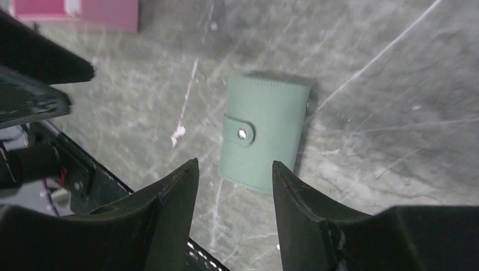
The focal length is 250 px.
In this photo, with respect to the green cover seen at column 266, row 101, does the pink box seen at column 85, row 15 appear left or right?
left
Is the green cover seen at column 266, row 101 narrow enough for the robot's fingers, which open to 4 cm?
no
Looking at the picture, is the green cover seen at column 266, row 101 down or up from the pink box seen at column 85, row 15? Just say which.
down
